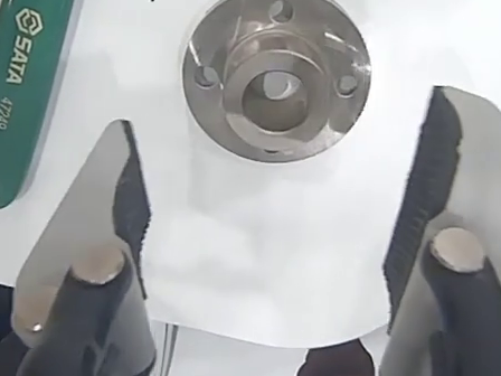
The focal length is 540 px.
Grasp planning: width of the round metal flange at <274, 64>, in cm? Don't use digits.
five centimetres

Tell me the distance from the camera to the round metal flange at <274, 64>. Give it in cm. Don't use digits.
fifteen centimetres

